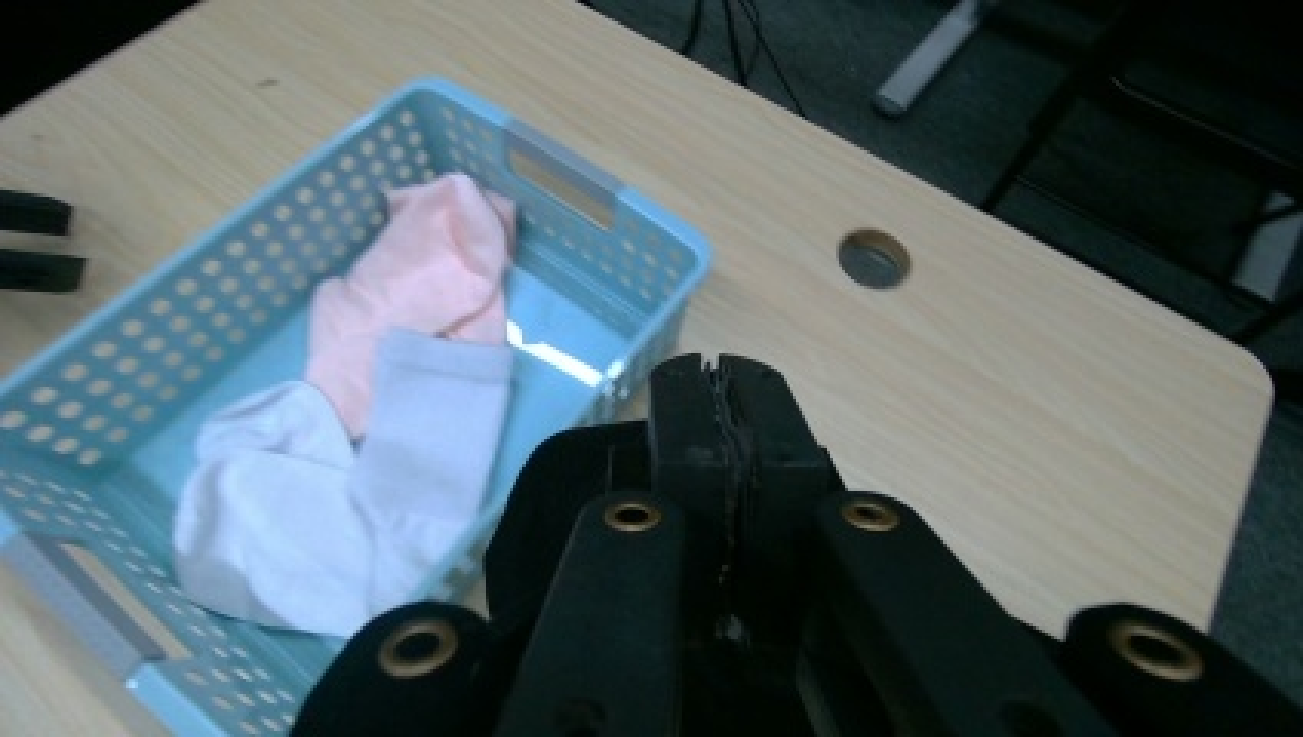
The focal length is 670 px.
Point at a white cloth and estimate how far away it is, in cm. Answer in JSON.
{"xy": [318, 526], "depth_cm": 33.3}
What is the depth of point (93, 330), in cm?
30.2
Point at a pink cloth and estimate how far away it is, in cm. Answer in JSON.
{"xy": [422, 284], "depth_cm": 40.4}
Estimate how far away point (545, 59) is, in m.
0.510
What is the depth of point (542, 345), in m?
0.397
